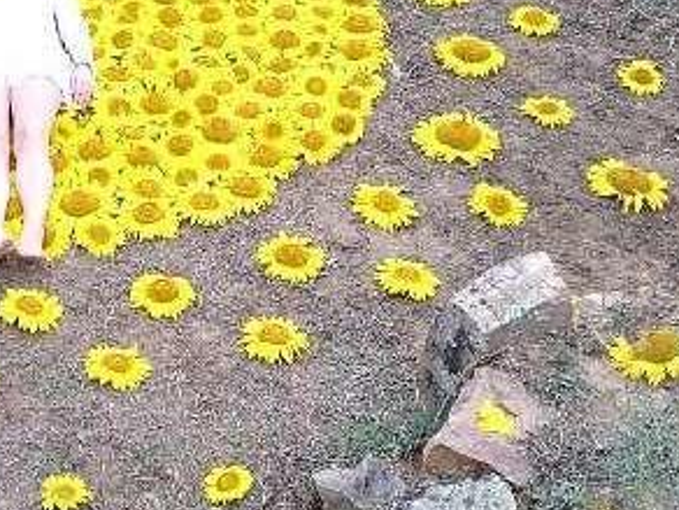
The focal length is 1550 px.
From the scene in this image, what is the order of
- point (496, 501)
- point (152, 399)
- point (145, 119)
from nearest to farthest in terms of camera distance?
1. point (496, 501)
2. point (152, 399)
3. point (145, 119)

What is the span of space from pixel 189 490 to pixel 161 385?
20.2 inches

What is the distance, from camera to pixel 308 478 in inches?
221

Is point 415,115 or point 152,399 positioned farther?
point 415,115

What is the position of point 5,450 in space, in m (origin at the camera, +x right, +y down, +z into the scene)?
(-1.21, 0.71, 5.53)

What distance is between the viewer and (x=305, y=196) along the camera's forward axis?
268 inches

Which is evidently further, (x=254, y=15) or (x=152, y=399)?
(x=254, y=15)

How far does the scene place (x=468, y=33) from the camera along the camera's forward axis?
7.92m

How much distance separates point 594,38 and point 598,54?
0.14 metres

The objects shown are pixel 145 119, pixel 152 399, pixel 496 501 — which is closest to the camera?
pixel 496 501

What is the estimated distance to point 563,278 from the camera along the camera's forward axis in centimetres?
642

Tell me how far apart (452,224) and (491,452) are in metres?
1.71

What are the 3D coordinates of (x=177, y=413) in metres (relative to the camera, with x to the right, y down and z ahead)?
(-0.61, 0.59, 5.80)

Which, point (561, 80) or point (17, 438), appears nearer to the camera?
point (17, 438)

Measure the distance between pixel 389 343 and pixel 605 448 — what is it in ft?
3.45

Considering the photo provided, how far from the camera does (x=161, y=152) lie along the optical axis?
22.3 feet

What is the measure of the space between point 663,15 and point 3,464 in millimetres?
4400

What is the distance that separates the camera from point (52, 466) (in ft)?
18.1

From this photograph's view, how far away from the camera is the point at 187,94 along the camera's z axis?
709 cm

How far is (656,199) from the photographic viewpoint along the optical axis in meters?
6.91

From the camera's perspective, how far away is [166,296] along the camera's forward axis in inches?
244

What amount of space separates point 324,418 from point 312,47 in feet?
7.66

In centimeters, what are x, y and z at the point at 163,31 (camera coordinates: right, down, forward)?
(-84, -108, 742)
